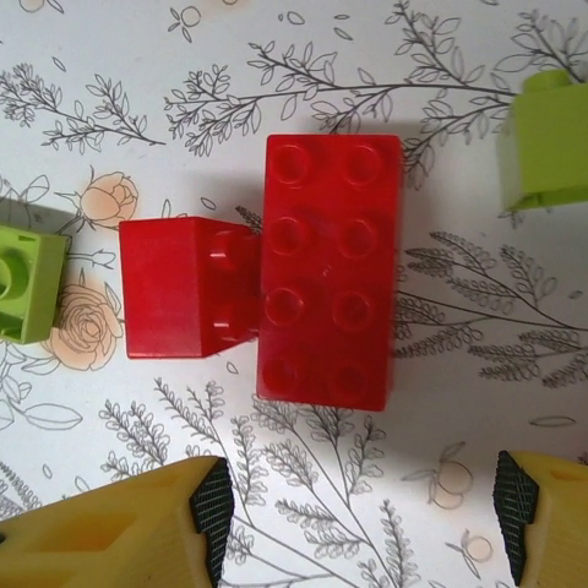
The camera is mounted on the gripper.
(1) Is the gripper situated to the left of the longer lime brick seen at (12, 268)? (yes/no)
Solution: No.
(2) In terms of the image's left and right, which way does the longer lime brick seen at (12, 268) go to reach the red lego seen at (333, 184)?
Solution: Right.
